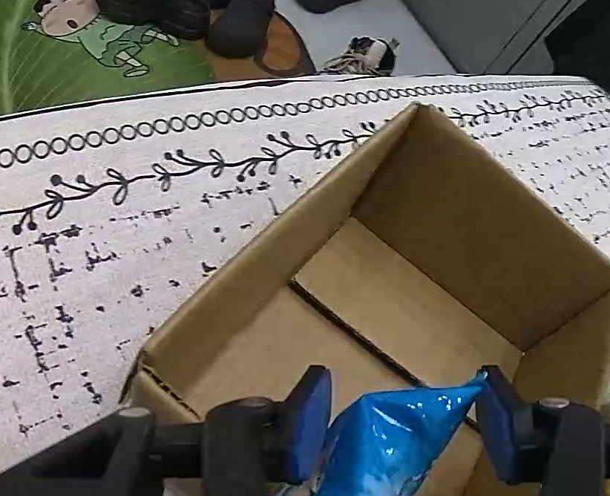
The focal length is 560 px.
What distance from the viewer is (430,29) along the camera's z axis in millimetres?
1510

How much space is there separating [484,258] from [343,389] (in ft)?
0.36

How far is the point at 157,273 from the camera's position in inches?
10.83

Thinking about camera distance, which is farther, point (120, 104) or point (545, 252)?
point (120, 104)

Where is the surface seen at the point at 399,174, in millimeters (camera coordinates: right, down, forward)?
(52, -41, 303)

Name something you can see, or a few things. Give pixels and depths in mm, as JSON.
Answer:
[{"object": "green cartoon mat", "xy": [40, 49], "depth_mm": 905}, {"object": "blue snack packet", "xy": [389, 457], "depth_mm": 128}, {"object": "open cardboard box", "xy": [463, 212], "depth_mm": 293}]

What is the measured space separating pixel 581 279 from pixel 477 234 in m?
0.06

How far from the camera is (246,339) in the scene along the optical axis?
26.7 cm

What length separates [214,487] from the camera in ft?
0.24

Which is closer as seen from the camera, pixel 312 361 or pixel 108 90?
pixel 312 361

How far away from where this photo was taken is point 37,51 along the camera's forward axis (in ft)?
2.95

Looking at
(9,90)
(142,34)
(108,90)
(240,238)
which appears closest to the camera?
(240,238)

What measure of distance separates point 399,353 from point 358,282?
1.81 inches

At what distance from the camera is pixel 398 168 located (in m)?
0.30

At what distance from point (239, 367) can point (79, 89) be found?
2.642ft

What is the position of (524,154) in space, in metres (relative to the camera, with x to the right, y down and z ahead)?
(0.194, -0.085, 0.460)

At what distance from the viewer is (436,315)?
0.32 meters

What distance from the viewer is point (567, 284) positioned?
27.7cm
